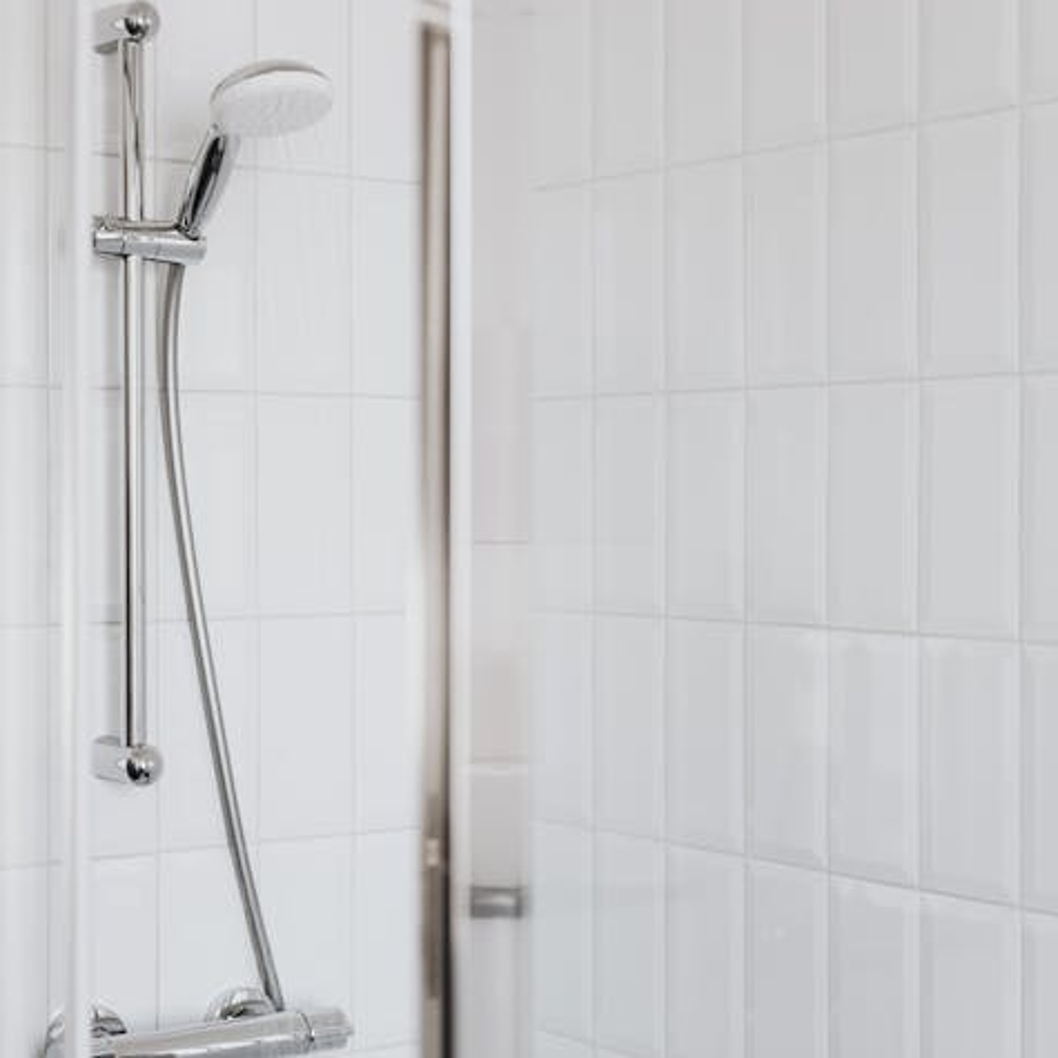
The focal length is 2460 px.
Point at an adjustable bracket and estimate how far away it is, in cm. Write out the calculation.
Position in the image: (145, 241)
Endpoints: (94, 232), (203, 250)
Apparent size = √((203 − 94)² + (250 − 232)²) = 110 px
True size ≈ 9.1 cm
Depth = focal length × true size / apparent size = 2460 × 9.1 / 110 = 203.5 cm
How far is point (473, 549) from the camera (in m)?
2.143
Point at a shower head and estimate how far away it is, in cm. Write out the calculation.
Position in the image: (250, 119)
Endpoints: (177, 221), (304, 65)
Apparent size = √((304 − 177)² + (221 − 65)²) = 201 px
True size ≈ 16.8 cm
Depth = focal length × true size / apparent size = 2460 × 16.8 / 201 = 205.6 cm
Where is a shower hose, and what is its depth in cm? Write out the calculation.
Position in the image: (199, 620)
Endpoints: (165, 266), (272, 1007)
Apparent size = √((272 − 165)² + (1007 − 266)²) = 749 px
True size ≈ 63.4 cm
Depth = focal length × true size / apparent size = 2460 × 63.4 / 749 = 208.2 cm
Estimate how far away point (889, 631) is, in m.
2.008
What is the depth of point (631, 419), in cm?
215.3
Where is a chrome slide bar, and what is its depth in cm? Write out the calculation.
Position in the image: (132, 484)
Endpoints: (132, 3), (139, 785)
Apparent size = √((139 − 132)² + (785 − 3)²) = 782 px
True size ≈ 64.5 cm
Depth = focal length × true size / apparent size = 2460 × 64.5 / 782 = 202.9 cm
